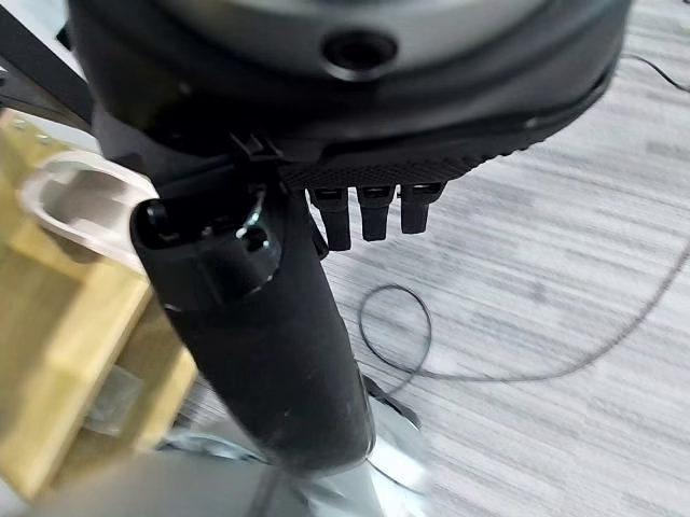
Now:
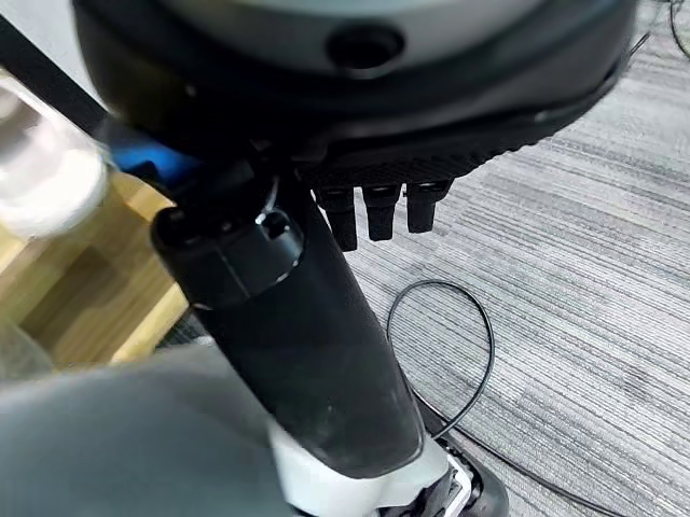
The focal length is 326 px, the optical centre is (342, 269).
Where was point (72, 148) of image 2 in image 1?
hidden
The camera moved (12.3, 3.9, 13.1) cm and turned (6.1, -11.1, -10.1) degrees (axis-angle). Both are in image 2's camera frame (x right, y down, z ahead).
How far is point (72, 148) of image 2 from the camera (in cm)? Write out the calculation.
Same point in image 1: hidden, so can't triangulate
Estimated depth ≈ 26.0 cm
